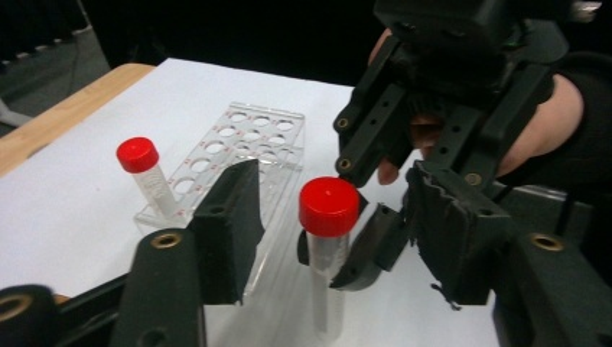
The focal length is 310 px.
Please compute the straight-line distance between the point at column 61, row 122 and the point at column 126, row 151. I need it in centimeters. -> The straight-line distance between the point at column 61, row 122 and the point at column 126, row 151 is 36.2 cm.
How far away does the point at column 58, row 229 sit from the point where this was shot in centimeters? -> The point at column 58, row 229 lies at roughly 29.1 cm from the camera.
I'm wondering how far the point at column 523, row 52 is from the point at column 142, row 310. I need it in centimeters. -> The segment joining the point at column 142, row 310 and the point at column 523, row 52 has a length of 14.8 cm.
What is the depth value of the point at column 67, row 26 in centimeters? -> The distance from the camera to the point at column 67, row 26 is 204.4 cm.
